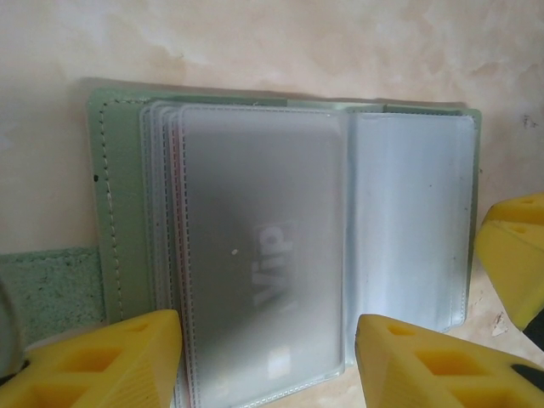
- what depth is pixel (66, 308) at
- about 89 millimeters
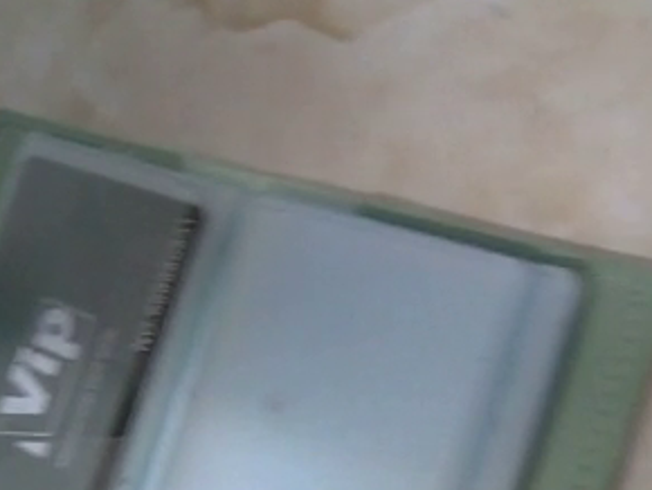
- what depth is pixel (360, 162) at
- about 170 millimeters
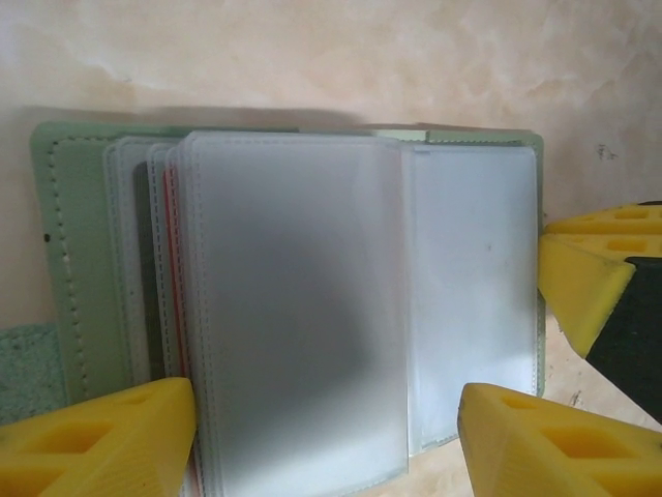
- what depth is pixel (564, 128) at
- about 162 millimeters
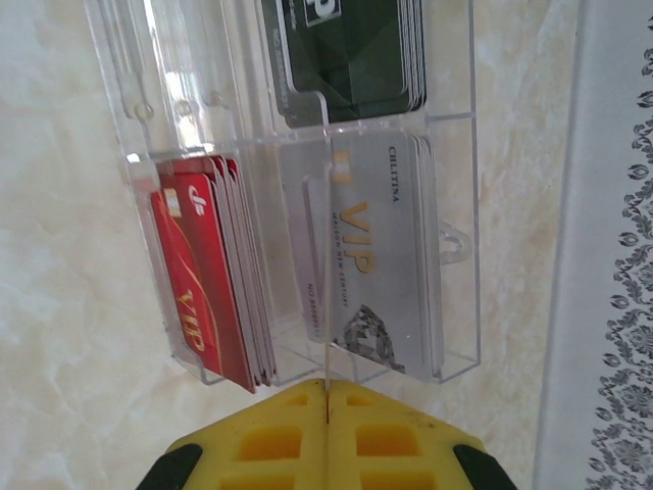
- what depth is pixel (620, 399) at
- about 381 millimeters
